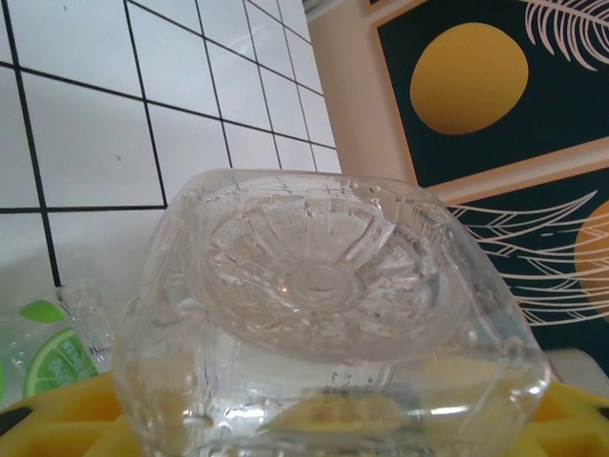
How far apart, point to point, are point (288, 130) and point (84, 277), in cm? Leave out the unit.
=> 36.2
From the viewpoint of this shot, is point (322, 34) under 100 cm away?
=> yes
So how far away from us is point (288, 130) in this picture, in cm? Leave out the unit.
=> 54.7
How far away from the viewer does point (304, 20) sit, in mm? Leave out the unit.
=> 687
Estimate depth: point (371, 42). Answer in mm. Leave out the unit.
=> 691
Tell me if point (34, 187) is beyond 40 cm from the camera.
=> no
